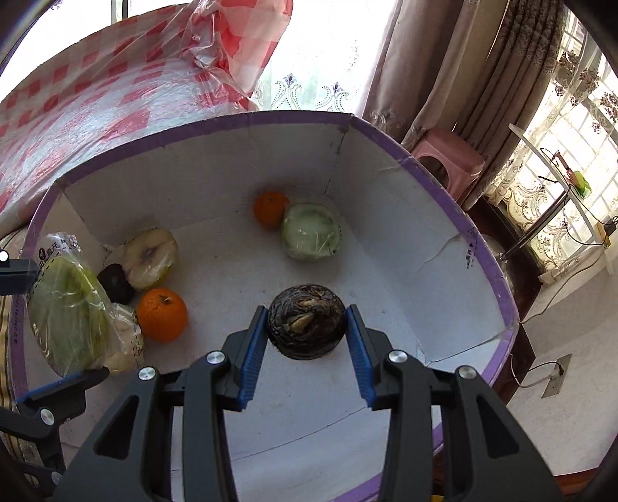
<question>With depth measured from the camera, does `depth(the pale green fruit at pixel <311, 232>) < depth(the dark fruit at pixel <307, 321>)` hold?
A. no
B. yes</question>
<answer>A.</answer>
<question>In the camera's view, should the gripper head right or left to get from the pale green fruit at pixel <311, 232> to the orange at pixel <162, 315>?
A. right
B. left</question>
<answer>B.</answer>
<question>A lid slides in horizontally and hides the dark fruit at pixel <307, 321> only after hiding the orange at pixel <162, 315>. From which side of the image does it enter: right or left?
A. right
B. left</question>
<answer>B.</answer>
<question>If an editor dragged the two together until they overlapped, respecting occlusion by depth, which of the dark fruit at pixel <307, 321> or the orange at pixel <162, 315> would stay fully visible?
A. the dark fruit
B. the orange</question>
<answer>A.</answer>
